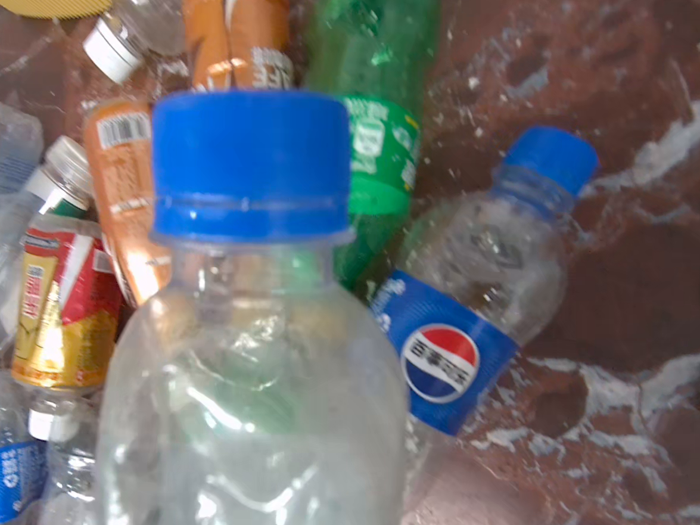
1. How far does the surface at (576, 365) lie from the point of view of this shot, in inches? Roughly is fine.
8 inches
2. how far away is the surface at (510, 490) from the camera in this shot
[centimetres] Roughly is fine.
20 centimetres
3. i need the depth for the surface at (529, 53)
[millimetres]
229 millimetres
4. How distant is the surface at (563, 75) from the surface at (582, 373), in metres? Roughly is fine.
0.13 metres
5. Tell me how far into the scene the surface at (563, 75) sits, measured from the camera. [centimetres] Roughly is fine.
22 centimetres
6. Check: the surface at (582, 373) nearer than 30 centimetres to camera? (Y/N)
Y
